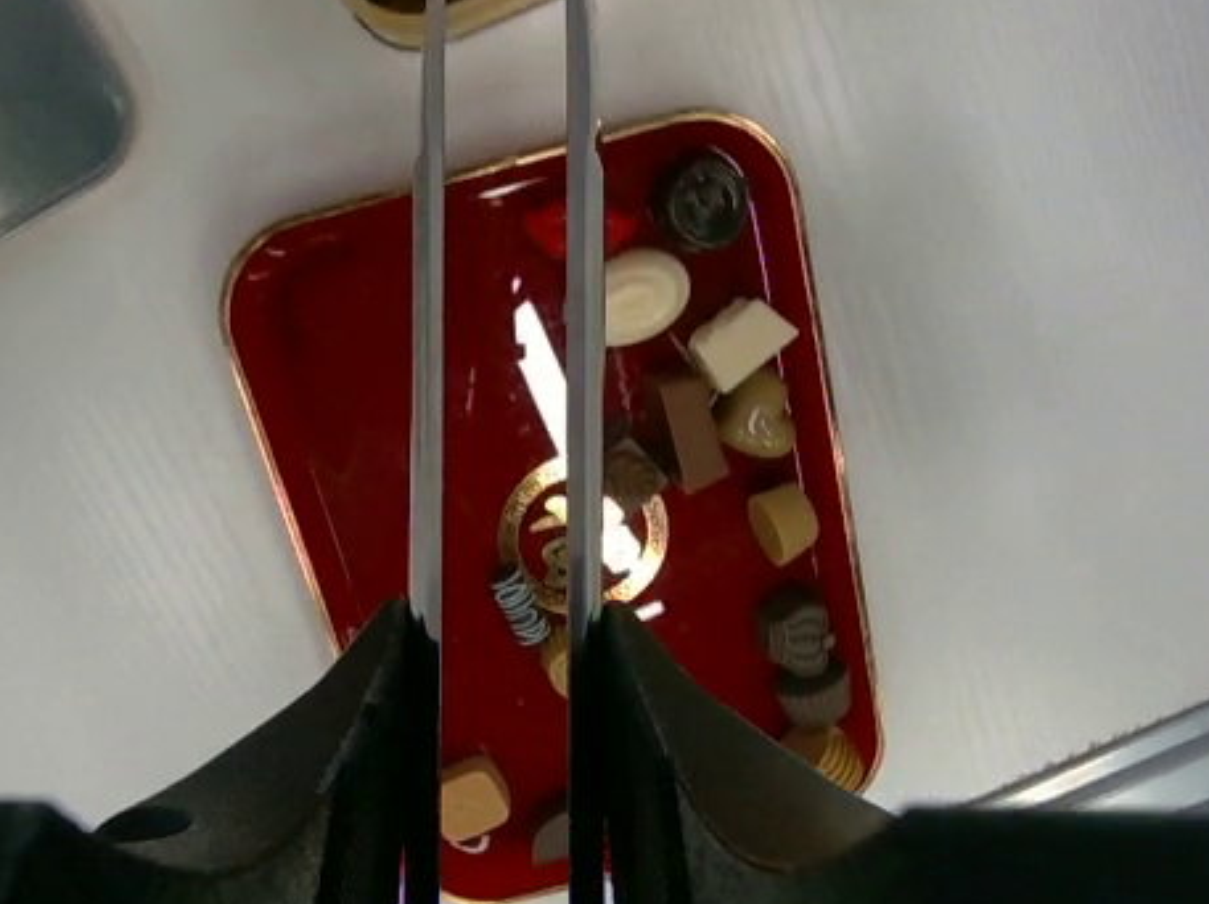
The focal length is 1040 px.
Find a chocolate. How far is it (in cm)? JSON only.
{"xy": [699, 202], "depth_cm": 29.5}
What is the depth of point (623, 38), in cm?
29.3
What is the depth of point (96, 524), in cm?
32.6
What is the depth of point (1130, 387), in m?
0.339
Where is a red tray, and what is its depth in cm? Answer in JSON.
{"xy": [318, 302], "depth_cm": 30.8}
